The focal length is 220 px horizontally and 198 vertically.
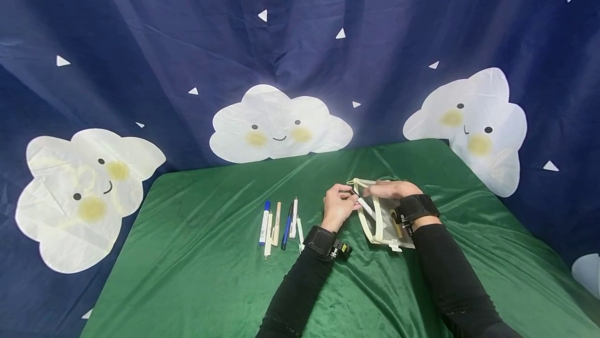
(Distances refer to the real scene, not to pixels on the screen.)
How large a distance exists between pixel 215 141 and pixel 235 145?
0.06m

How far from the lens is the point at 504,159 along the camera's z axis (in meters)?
0.57

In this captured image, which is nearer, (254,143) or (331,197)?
(331,197)

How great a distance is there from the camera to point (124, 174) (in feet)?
2.15

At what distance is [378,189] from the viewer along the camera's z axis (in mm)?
506

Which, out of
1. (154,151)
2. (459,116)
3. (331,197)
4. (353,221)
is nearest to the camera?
(331,197)

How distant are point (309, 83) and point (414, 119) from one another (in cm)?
37.2

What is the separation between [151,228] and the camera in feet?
2.00

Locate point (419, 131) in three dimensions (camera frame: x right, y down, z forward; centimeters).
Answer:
(40.0, -13.9, 74.1)

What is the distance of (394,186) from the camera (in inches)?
19.26

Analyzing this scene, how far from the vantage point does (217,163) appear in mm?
768

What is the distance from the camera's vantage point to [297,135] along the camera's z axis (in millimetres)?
707

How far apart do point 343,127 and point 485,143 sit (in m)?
0.39

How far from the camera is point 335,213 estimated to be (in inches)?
18.69

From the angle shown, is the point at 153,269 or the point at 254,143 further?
the point at 254,143

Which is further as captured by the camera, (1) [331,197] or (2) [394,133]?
(2) [394,133]

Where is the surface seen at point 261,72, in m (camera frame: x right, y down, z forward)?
(-0.098, -0.266, 0.548)

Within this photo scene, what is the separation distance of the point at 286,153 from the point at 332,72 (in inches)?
12.46

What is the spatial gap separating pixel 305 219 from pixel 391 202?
22.3 centimetres

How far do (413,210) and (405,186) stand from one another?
0.06 meters

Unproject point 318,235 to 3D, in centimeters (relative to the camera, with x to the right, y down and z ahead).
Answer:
(3.5, 14.9, 44.5)

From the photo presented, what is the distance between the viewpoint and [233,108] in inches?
24.68

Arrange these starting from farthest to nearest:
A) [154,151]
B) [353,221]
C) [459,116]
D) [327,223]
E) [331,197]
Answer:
[154,151] > [459,116] > [353,221] > [331,197] > [327,223]
